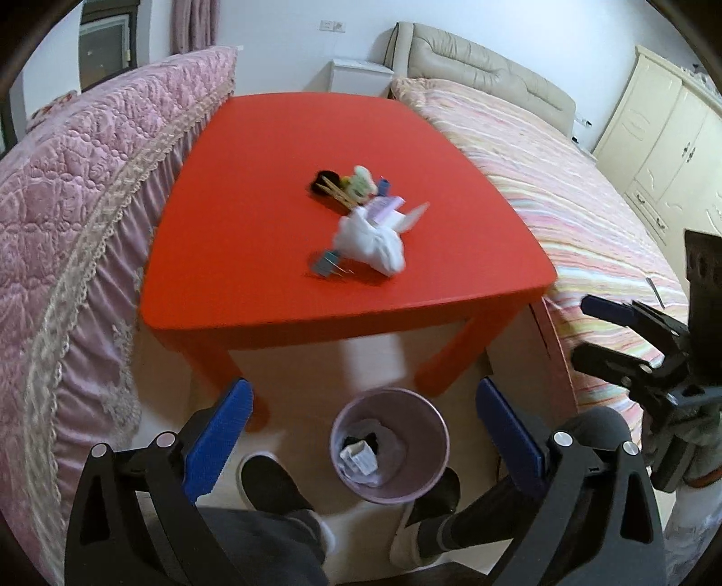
From the viewpoint of this photo, the small blue-grey clip at column 326, row 266 is 24.3cm away.
The red table at column 271, row 135 is at a depth of 40.9cm.
By my estimate, the pale green roll at column 363, row 180 is 29.9cm from the camera.
Looking at point column 438, row 466 and the striped bed at column 587, row 217, what sits nearer the lens is point column 438, row 466.
